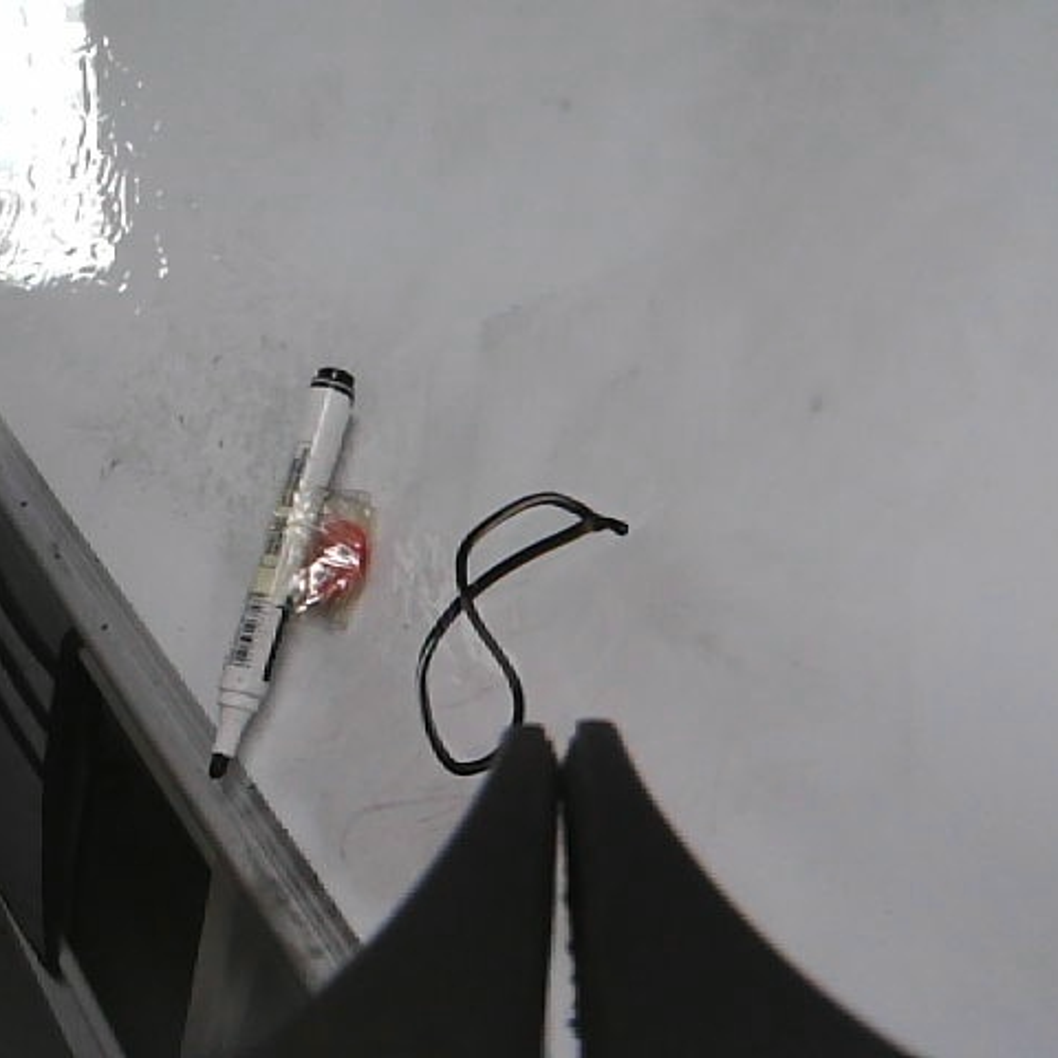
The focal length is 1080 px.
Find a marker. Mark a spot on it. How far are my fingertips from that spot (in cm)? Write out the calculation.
Where the fingertips would meet: at (572, 798), depth: about 11.7 cm
Marker: at (256, 644), depth: about 35.9 cm
Forward = object depth - fingertip depth = 35.9 - 11.7 = 24.2 cm
Right of the fingertips: about -10.4 cm
Down from the fingertips: about 1.4 cm
Straight-line distance = sqrt(forward^2 + right^2 + down^2) = sqrt(24.2^2 + (-10.4)^2 + 1.4^2) = 26.4 cm
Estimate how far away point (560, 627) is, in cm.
32.8
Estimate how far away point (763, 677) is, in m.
0.299
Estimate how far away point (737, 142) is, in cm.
37.3
